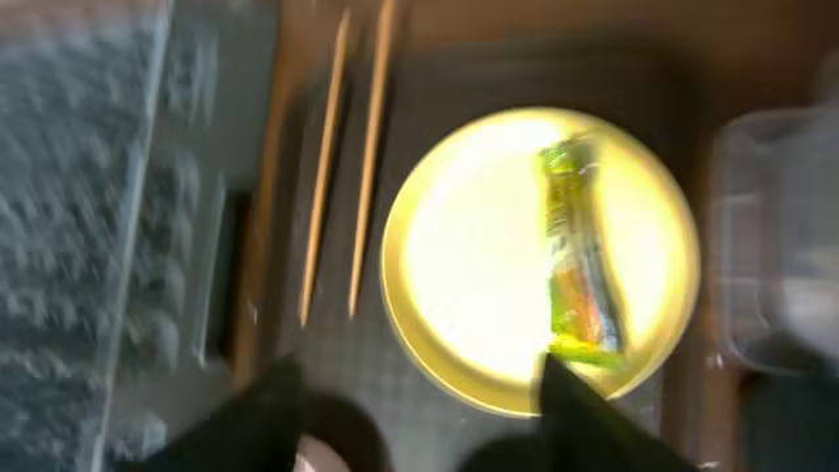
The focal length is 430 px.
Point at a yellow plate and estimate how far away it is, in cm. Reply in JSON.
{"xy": [464, 269], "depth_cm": 28.8}
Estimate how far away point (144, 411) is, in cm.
29.7
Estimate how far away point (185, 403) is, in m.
0.324
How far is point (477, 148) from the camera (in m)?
0.284
